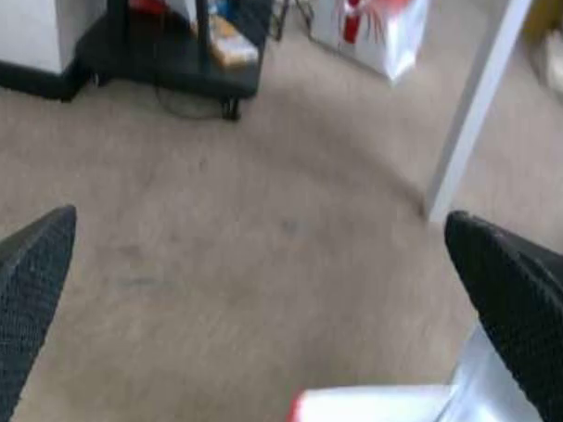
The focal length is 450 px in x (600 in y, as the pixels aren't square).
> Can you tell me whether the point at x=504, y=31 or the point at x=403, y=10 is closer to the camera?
the point at x=504, y=31
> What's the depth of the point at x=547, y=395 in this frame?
94 millimetres
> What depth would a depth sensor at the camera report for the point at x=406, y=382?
651 millimetres
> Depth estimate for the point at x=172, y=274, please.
679 millimetres
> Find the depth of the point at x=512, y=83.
1490 millimetres
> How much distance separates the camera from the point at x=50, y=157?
797 millimetres
